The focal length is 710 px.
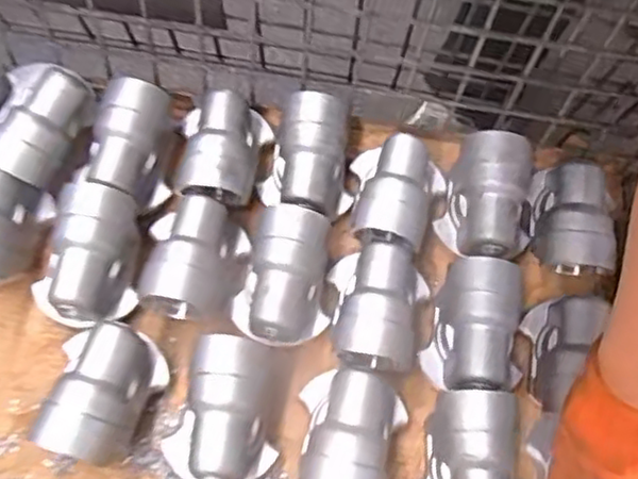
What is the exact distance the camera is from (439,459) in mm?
655

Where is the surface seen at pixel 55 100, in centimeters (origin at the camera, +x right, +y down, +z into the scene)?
(-27.0, -14.3, 71.8)

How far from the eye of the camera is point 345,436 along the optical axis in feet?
2.08

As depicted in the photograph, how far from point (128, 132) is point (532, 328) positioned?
1.518 feet

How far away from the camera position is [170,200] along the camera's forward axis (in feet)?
2.46

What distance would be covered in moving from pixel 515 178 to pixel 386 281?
16.6 cm

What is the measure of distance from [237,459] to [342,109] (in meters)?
0.35

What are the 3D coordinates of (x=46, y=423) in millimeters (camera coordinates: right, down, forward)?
(-230, 153, 616)

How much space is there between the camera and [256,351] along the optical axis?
655 millimetres

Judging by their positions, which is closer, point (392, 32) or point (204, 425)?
point (204, 425)

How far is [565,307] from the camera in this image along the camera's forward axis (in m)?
0.70

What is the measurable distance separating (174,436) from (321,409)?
13.6 centimetres

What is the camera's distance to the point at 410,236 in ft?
2.35

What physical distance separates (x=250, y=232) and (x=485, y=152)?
0.839 feet

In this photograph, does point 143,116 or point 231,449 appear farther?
point 143,116

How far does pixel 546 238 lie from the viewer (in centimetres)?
73.4

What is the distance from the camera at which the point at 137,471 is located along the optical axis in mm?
680

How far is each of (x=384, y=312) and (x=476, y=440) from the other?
0.13 meters

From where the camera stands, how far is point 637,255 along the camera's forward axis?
399 mm

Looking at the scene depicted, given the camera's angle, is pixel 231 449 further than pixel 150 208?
No

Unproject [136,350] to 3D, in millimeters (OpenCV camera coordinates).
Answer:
(-167, 100, 663)
